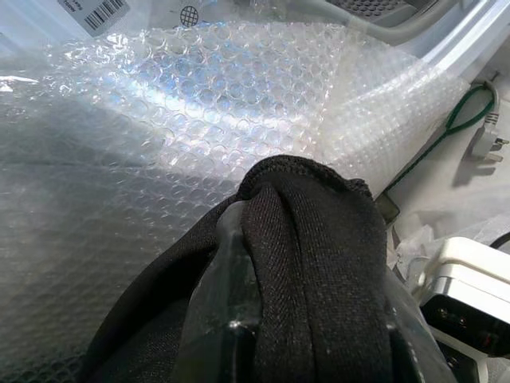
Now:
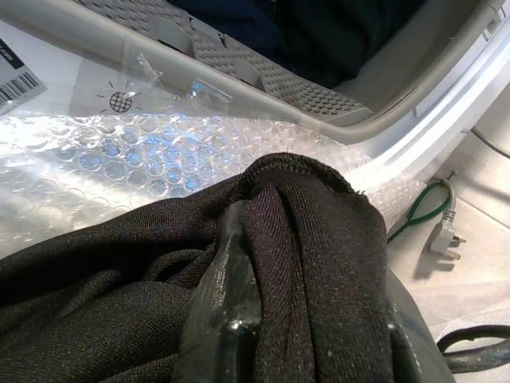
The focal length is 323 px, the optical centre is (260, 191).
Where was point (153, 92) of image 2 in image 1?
[215, 4]
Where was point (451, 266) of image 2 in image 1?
[492, 169]
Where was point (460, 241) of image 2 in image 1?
[503, 143]
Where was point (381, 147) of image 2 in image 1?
[427, 45]
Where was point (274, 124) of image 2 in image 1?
[326, 26]
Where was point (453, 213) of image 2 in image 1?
[496, 115]
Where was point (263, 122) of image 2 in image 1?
[316, 25]
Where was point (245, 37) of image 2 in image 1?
out of view
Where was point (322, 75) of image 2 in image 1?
out of view
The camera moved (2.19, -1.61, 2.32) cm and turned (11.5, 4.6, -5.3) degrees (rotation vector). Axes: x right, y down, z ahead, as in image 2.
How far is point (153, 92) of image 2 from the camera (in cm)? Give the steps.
Same point in image 1: (215, 4)
Lens distortion: small
Without the rotation = (215, 4) rotated by (-11.5, -4.6, 5.3) degrees = (207, 77)
Shift in x = 207 − 153 = 54 px
Pixels from centre = 207 − 260 = -53 px
Depth = (focal length × move right − pixels from centre × move ahead) ÷ shift = (323 × 2.19 − (-53) × 2.32) ÷ 54 = (707.37 − (-122.96)) ÷ 54 = 830.33 ÷ 54 = 15.4 cm
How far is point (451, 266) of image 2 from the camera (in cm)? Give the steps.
Same point in image 1: (492, 169)
Lens distortion: small
Without the rotation = (492, 169) rotated by (-11.5, -4.6, 5.3) degrees = (455, 253)
Shift in y = 253 − 266 = -13 px
Pixels from centre = 253 − 191 = 62 px
Depth = (focal length × move down − pixels from centre × move ahead) ÷ shift = (323 × (-1.61) − 62 × 2.32) ÷ (-13) = (-520.03 − 143.84) ÷ (-13) = -663.87 ÷ (-13) = 51.1 cm
